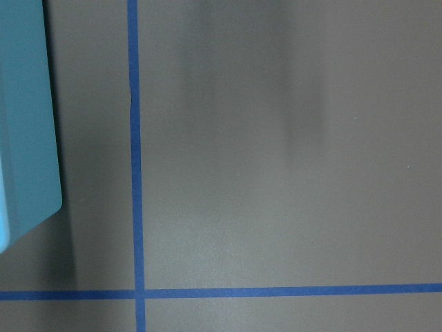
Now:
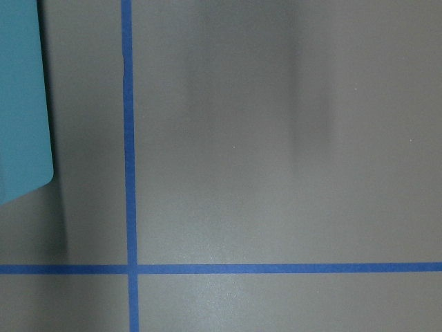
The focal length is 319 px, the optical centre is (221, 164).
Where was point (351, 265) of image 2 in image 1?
[354, 287]
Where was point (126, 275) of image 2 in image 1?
[134, 300]
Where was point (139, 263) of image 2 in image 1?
[146, 287]
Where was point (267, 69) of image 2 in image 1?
[268, 99]
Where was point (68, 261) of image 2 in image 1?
[76, 287]
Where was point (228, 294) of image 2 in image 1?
[234, 317]
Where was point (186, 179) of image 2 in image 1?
[191, 205]
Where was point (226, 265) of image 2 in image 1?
[231, 289]
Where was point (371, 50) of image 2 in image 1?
[369, 79]
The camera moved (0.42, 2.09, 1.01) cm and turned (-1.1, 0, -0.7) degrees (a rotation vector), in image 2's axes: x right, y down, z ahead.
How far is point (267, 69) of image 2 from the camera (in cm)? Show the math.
Same point in image 1: (268, 99)
Lens distortion: small
Corrected for the turn = (268, 99) rotated by (1.1, 0, 0.7) degrees = (269, 93)
Disparity in y = 93 - 69 = 24 px
Pixels from centre = 93 - 164 = -71 px
Depth = (focal length * move down - pixels from centre * move ahead) / disparity = (319 * 2.09 - (-71) * 1.01) / 24 = (666.71 - (-71.71)) / 24 = 738.42 / 24 = 30.8 cm
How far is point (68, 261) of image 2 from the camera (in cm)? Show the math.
Same point in image 1: (76, 287)
Lens distortion: small
Corrected for the turn = (76, 287) rotated by (1.1, 0, 0.7) degrees = (76, 278)
Disparity in y = 278 - 261 = 17 px
Pixels from centre = 278 - 164 = 114 px
Depth = (focal length * move down - pixels from centre * move ahead) / disparity = (319 * 2.09 - 114 * 1.01) / 17 = (666.71 - 115.14) / 17 = 551.57 / 17 = 32.4 cm
